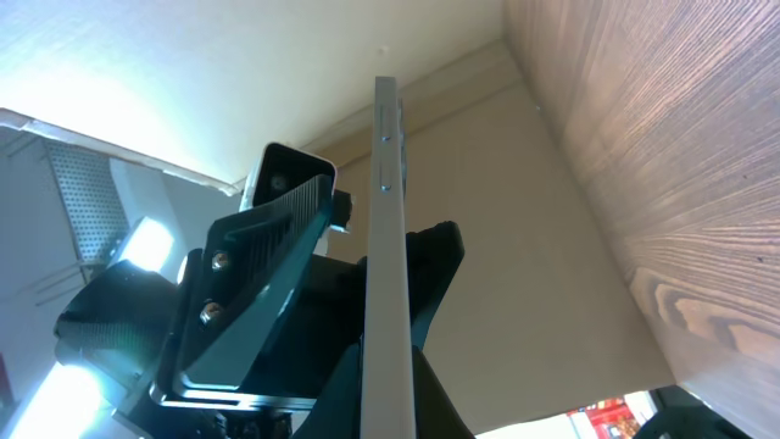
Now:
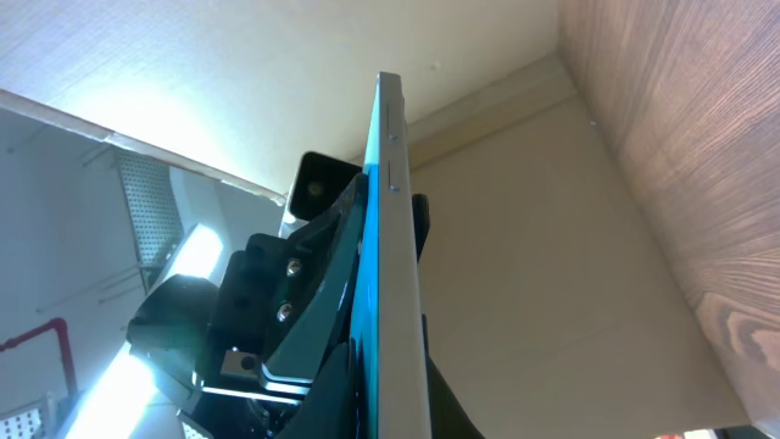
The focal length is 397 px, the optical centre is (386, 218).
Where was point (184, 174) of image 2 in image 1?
[126, 166]
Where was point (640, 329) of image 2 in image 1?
[582, 304]
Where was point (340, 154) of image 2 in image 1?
[293, 142]
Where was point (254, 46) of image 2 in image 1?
[188, 28]
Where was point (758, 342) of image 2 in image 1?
[681, 309]
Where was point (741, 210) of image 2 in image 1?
[664, 189]
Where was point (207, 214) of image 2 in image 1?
[155, 207]
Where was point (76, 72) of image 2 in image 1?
out of view
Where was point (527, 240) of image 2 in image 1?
[477, 224]
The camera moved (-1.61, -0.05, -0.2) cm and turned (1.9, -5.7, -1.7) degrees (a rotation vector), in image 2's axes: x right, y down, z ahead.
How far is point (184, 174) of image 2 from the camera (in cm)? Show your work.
Match in image 1: (126, 166)
Lens distortion: small
With the camera's turn undone = (126, 166) rotated by (-1.9, 5.7, 1.7) degrees = (181, 175)
Shift in x = 181 - 184 = -3 px, too small to triangulate
Estimated depth ≈ 232.3 cm
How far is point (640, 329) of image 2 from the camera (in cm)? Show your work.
Match in image 1: (582, 304)
Lens distortion: small
With the camera's turn undone = (582, 304) rotated by (-1.9, 5.7, 1.7) degrees = (633, 330)
Shift in x = 633 - 640 = -7 px, too small to triangulate
Estimated depth ≈ 71.8 cm
